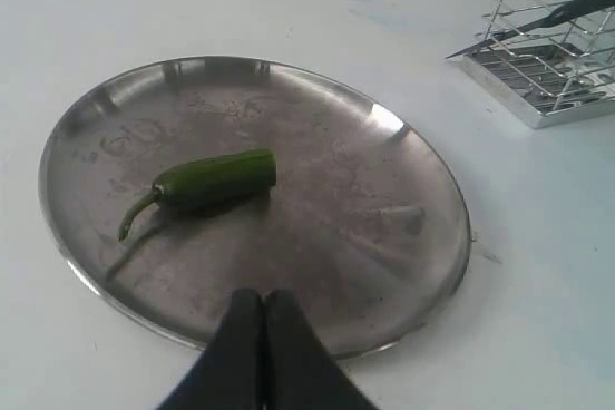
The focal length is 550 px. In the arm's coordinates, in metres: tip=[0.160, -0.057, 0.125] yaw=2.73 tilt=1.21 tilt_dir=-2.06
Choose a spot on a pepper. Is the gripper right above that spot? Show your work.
Pepper: pixel (215, 177)
Spot straight below the gripper: below the image
Offset right in the image ≈ -0.004 m
Offset up in the image ≈ 0.167 m
Image right, in the arm's axes = (cos(yaw), sin(yaw)) = (cos(2.73), sin(2.73)) = (-0.916, 0.400)
Image up, in the arm's axes = (-sin(yaw), cos(yaw)) = (-0.400, -0.916)
Move = offset right × image right + offset up × image up = -0.004 × (-0.916, 0.400) + 0.167 × (-0.400, -0.916) = (-0.063, -0.155) m
Goal = tip + move = (0.160, -0.057) + (-0.063, -0.155) = (0.097, -0.212) m
Distance to move = √((-0.063)² + (-0.155)²) = 0.167 m
Lined up (within 0.02 m)? 0.167 ≥ 0.02, so no
